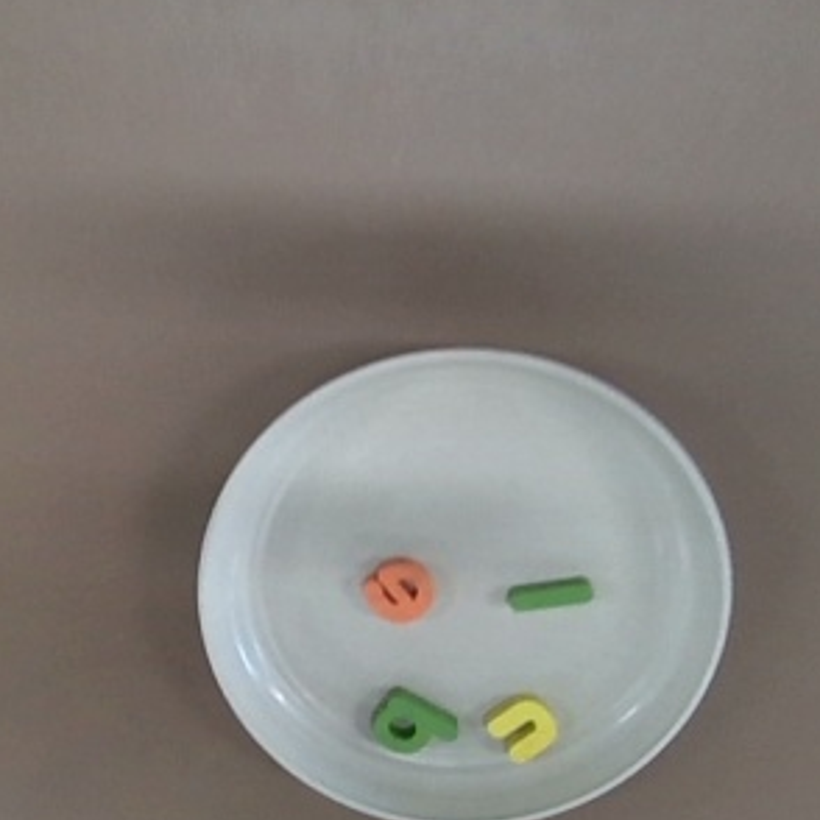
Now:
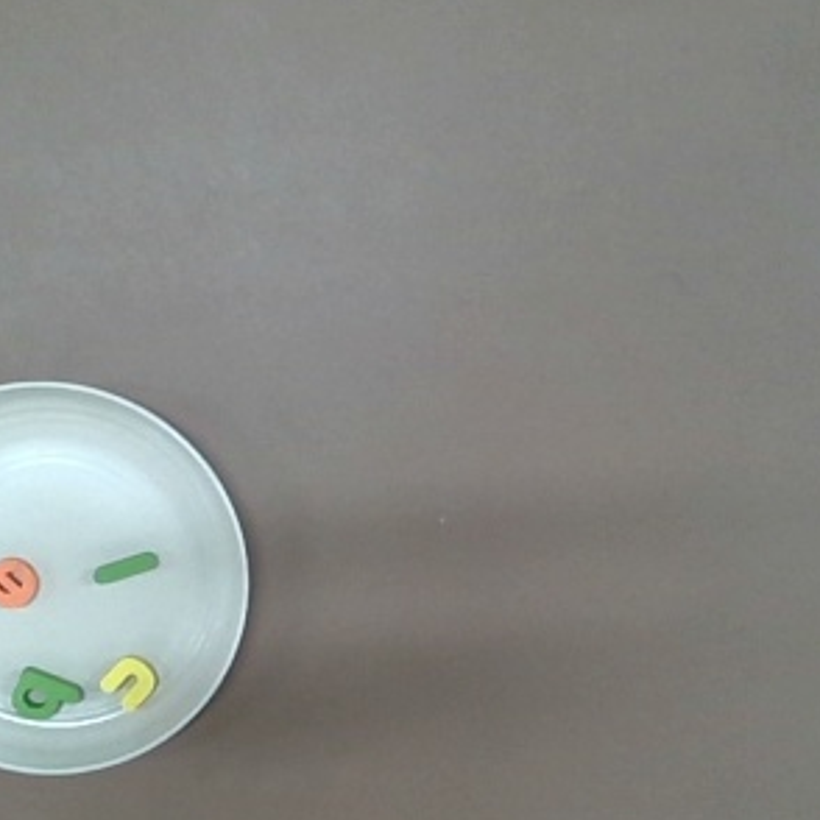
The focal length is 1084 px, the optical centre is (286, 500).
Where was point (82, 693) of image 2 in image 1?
[458, 728]
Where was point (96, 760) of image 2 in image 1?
[470, 816]
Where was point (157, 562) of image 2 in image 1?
[593, 593]
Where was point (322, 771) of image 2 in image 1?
out of view
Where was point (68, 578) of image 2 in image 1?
[472, 594]
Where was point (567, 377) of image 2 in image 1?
out of view
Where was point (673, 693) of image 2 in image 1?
out of view
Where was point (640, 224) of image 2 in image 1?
out of view
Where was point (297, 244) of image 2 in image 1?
out of view
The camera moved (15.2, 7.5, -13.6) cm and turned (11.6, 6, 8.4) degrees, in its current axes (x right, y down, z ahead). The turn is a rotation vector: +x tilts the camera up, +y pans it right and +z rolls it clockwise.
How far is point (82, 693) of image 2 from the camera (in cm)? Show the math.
Match in image 1: (458, 728)
Lens distortion: small
Corrected for the turn = (458, 728) rotated by (-11.6, -6, -8.4) degrees = (400, 944)
Parallax in x = 400 - 82 = 318 px
Pixels from centre = 400 - 286 = 114 px
Depth = (focal length × move right - pixels from centre × move ahead) / parallax = (1084 × 15.2 - 114 × (-13.6)) / 318 = (16476.8 - (-1550.4)) / 318 = 18027.2 / 318 = 56.7 cm
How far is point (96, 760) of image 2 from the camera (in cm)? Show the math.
Match in image 1: (470, 816)
Lens distortion: small
Corrected for the turn = (470, 816) rotated by (-11.6, -6, -8.4) degrees = (429, 1040)
Parallax in x = 429 - 96 = 333 px
Pixels from centre = 429 - 286 = 143 px
Depth = (focal length × move right - pixels from centre × move ahead) / parallax = (1084 × 15.2 - 143 × (-13.6)) / 333 = (16476.8 - (-1944.8)) / 333 = 18421.6 / 333 = 55.3 cm
